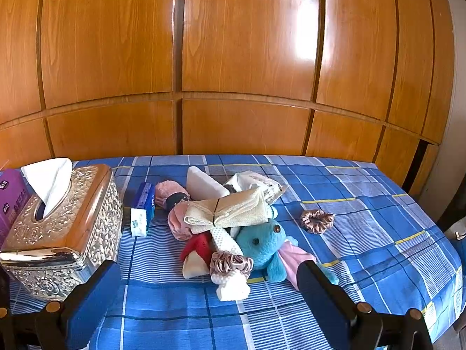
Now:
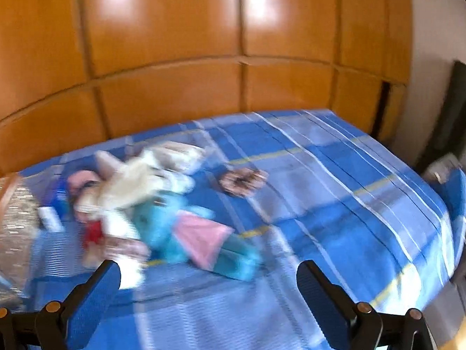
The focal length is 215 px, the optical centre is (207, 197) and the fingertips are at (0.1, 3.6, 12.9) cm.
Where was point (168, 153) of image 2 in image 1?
[254, 182]
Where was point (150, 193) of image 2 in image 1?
[266, 219]
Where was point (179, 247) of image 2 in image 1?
[281, 268]
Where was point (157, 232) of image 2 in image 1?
[267, 254]
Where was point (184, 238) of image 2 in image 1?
[286, 261]
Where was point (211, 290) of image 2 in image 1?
[302, 307]
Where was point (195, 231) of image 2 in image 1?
[296, 257]
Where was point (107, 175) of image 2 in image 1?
[200, 191]
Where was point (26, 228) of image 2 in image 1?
[115, 226]
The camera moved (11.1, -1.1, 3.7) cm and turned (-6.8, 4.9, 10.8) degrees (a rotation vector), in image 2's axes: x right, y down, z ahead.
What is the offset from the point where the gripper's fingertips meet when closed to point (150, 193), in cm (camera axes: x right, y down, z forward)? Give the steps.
In image 1: (266, 219)
Lens distortion: small
With the camera's turn undone = (266, 219) rotated by (6.8, -4.9, -10.8) degrees = (247, 184)
Parallax in x = 247 − 150 = 97 px
Pixels from centre = 247 − 207 = 40 px
Depth = (focal length × move right − pixels from centre × move ahead) ÷ parallax = (215 × 11.1 − 40 × 3.7) ÷ 97 = (2386.5 − 148) ÷ 97 = 2238.5 ÷ 97 = 23.1 cm
Right of the camera ≈ -6.3 cm
Down from the camera ≈ -0.4 cm
From the fingertips = (right, down, depth) − fingertips = (-6.3, -0.4, 23.1) − (0.1, 3.6, 12.9) = (-6.4, -4.0, 10.2) cm
Would closing now pinch that exact spot? no
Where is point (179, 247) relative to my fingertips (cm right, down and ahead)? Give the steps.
In image 1: (281, 268)
Lens distortion: too large to triangulate
Depth by eye ≈ 21.9 cm
Right of the camera = (x − centre x) × depth ÷ focal length = (179 − 207) × 21.9 ÷ 215 = -2.9 cm
Down from the camera = (y − centre y) × depth ÷ focal length = (247 − 197) × 21.9 ÷ 215 = 5.1 cm
From the fingertips = (right, down, depth) − fingertips = (-2.9, 5.1, 21.9) − (0.1, 3.6, 12.9) = (-3.0, 1.5, 9.0) cm
Would closing now pinch that exact spot? no
